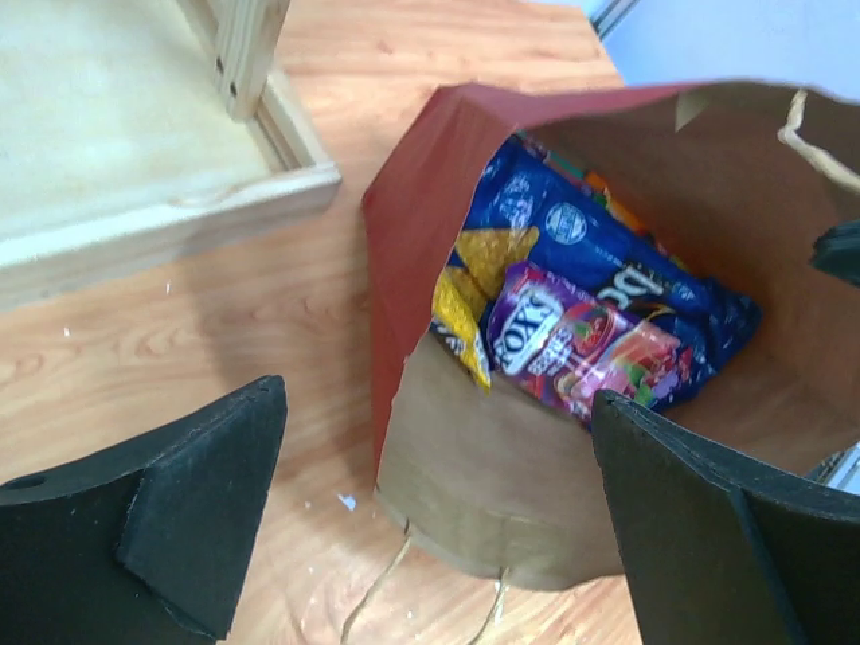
<question>Holding the dark red paper bag at pixel (x=491, y=476) in place, would the gripper need a rightward shift to come in line with it? Write 1 for yes and 0 for no.</question>
<answer>1</answer>
<question>Moving the yellow packet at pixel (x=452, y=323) toward the dark red paper bag at pixel (x=491, y=476): up or down, as seen in the picture?</question>
<answer>down</answer>
